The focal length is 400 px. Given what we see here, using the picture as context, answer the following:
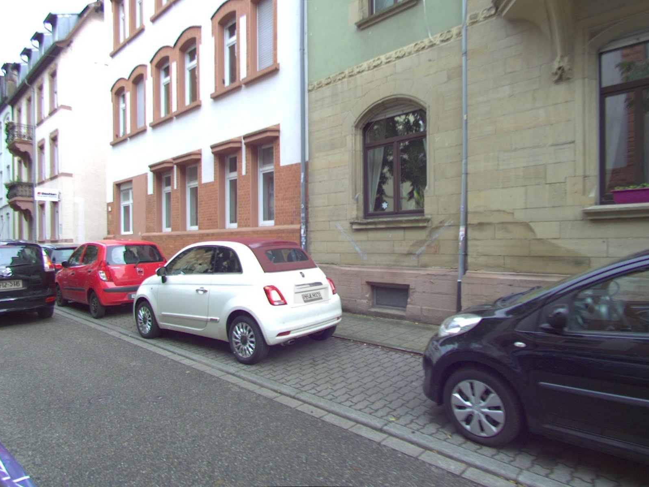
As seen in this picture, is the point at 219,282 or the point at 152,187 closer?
the point at 219,282

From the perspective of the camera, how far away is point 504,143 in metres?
5.72

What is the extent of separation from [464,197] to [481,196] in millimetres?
348

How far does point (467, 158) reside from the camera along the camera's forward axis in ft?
19.8

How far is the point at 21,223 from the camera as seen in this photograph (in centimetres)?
2731

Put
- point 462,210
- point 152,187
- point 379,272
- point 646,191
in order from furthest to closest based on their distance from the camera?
point 152,187 → point 379,272 → point 462,210 → point 646,191

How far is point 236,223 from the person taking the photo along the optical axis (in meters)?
10.7

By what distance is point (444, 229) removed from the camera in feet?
21.3

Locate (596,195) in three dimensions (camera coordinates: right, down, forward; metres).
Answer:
(3.30, -0.57, 5.04)

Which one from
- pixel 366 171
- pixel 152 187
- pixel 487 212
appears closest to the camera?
pixel 487 212

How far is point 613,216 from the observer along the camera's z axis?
4.94m

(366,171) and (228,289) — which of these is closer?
(228,289)

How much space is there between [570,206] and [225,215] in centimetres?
810

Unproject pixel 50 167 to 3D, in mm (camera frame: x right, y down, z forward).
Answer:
(-15081, -4097, 21699)

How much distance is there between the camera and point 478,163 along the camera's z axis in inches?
234

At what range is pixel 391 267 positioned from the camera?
714 centimetres

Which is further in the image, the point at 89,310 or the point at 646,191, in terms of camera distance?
the point at 89,310

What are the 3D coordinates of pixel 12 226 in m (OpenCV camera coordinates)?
(-22.11, -1.16, 27.83)

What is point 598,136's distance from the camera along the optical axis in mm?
5122

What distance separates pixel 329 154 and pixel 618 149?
15.2ft

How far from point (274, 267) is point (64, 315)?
19.7ft

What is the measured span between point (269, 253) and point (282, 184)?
416cm

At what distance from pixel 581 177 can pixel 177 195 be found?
1045cm
